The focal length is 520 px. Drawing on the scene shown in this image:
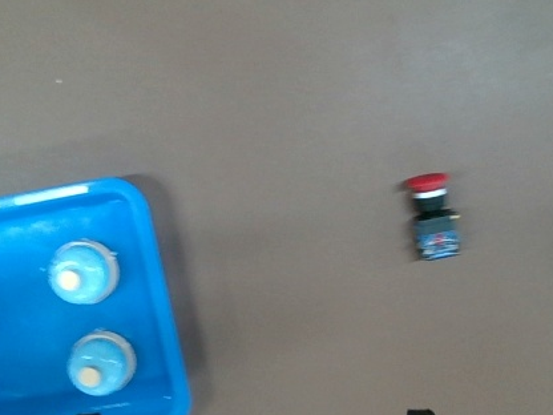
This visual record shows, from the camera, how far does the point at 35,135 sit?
520mm

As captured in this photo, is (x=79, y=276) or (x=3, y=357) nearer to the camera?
(x=79, y=276)

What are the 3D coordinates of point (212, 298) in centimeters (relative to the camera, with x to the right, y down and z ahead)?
(-6.6, 9.4, 52.5)

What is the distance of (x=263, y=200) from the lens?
0.511 metres

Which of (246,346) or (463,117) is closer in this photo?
(463,117)

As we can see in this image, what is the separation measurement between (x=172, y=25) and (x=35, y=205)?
0.216m

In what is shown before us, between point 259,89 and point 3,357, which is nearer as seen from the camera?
point 259,89

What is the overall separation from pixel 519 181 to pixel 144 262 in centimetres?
36.9

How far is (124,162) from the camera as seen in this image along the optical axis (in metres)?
0.517

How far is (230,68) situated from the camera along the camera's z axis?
1.642 ft

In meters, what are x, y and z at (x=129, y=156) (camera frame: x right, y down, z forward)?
(-0.145, -0.050, 0.516)

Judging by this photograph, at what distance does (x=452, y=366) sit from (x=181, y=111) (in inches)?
14.73

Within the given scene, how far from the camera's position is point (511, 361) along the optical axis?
20.04 inches

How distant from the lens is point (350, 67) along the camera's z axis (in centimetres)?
49.2

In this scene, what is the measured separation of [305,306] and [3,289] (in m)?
0.316

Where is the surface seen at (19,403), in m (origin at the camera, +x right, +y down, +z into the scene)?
(-0.280, 0.213, 0.552)

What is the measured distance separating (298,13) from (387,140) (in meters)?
0.145

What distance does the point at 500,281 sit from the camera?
0.501 meters

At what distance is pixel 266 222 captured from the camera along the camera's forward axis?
0.513 m

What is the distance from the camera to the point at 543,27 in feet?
1.558

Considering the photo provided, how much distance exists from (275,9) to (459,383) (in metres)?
0.413
